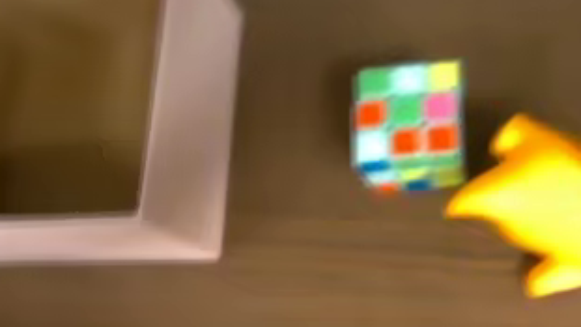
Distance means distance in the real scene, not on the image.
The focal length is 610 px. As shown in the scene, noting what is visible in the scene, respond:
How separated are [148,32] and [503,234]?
305 millimetres

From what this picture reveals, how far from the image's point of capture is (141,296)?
40.8cm

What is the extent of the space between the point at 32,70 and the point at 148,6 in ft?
0.395

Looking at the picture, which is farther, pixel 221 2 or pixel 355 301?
pixel 221 2

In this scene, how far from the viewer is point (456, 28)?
41.1 cm

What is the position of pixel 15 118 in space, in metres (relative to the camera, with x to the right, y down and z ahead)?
(-0.216, -0.035, 0.489)

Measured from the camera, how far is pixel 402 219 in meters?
0.377

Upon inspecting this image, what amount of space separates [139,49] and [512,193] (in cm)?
30.5

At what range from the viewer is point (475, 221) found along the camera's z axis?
364 mm

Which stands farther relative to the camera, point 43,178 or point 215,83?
point 43,178

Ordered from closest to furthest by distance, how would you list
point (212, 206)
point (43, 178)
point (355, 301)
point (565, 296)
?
point (565, 296) → point (355, 301) → point (212, 206) → point (43, 178)

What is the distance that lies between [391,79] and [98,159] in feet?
0.762

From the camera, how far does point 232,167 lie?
422 millimetres

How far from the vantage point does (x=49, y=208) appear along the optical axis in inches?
17.87

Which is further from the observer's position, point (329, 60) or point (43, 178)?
point (43, 178)

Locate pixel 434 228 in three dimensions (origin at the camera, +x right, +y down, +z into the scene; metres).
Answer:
(0.089, 0.040, 0.369)

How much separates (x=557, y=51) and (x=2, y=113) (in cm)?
40.6

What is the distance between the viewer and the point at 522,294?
13.47 inches

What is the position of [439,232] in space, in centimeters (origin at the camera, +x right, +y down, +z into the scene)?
(9.2, 4.3, 36.8)

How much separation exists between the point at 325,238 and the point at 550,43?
192 millimetres

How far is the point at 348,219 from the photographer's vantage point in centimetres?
38.7

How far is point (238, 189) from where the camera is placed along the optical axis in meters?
0.415

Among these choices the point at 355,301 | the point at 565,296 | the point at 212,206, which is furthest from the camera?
the point at 212,206
